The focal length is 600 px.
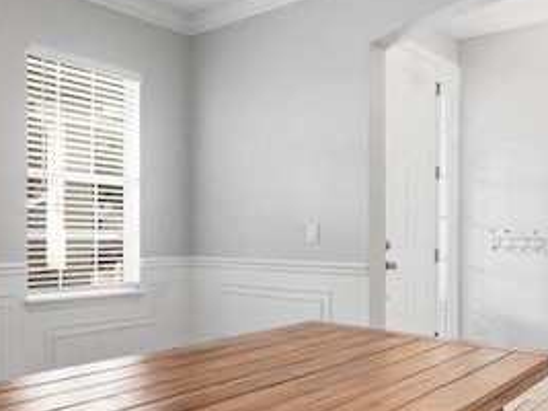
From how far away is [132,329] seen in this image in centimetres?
402

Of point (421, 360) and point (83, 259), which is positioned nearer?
point (421, 360)

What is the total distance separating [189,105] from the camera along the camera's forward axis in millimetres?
4623

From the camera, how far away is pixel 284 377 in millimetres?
1739

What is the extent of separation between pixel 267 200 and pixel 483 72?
7.81 feet

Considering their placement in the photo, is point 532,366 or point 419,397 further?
point 532,366

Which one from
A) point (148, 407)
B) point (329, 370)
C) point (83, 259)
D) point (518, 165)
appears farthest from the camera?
point (518, 165)

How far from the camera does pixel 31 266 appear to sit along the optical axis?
11.3ft

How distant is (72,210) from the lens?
12.4 feet

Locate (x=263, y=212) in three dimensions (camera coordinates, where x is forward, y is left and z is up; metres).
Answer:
(4.22, 0.10, -0.06)

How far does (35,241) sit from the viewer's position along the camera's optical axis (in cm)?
350

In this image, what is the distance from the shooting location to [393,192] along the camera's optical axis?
181 inches

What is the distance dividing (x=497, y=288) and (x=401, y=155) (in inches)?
58.8

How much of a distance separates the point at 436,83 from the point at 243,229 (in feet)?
6.99

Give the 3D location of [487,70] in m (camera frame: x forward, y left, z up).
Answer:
(5.51, -1.65, 1.07)

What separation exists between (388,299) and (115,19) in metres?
2.69

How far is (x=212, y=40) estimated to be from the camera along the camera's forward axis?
4549 mm

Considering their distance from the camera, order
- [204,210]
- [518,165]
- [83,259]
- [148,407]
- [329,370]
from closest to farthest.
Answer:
[148,407], [329,370], [83,259], [204,210], [518,165]

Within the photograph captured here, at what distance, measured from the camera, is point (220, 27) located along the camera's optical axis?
449cm

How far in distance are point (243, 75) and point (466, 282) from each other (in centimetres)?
263

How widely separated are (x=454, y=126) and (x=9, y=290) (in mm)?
3894

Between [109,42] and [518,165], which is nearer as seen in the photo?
[109,42]

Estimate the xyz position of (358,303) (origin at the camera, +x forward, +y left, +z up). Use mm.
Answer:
(3774, -467, -590)
